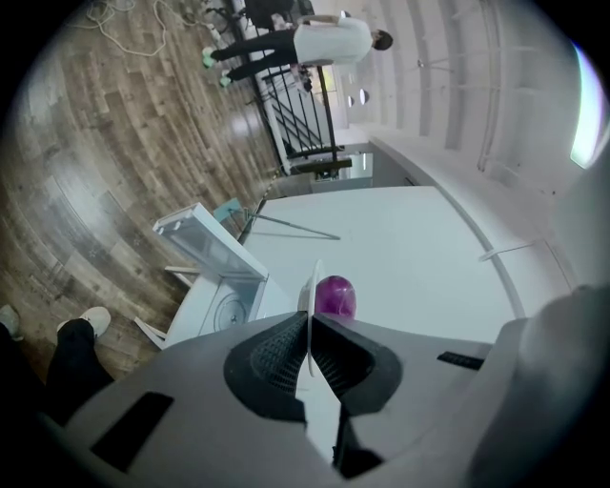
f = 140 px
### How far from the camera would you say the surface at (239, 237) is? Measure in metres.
1.298 m

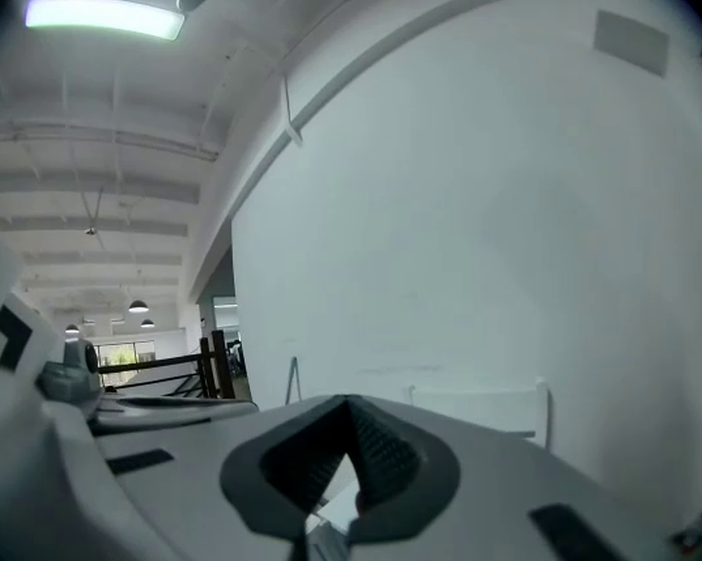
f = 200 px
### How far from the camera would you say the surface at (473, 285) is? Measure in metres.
0.421 m

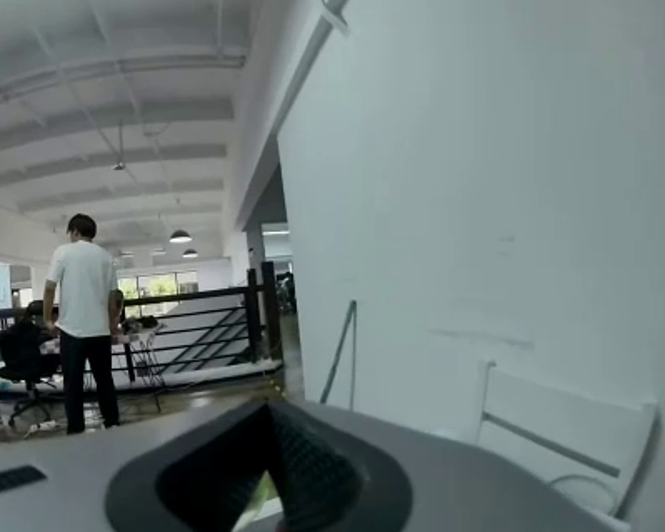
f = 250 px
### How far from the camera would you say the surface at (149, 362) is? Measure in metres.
2.111 m

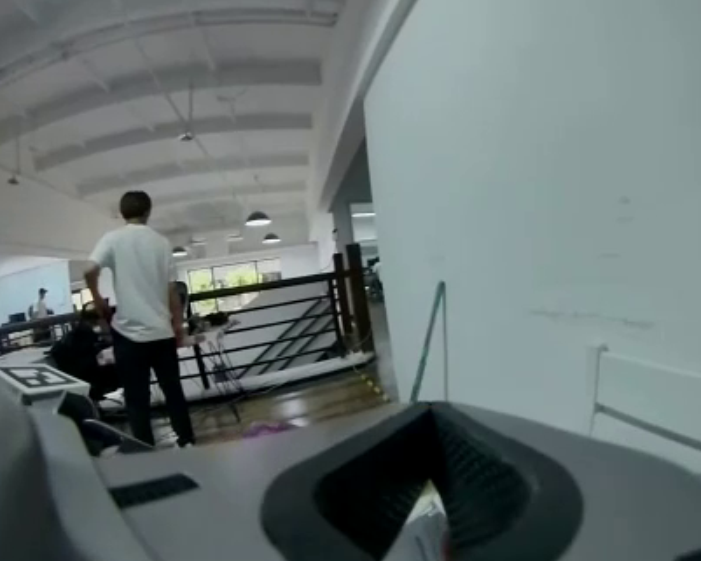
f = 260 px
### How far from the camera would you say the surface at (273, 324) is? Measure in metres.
2.849 m

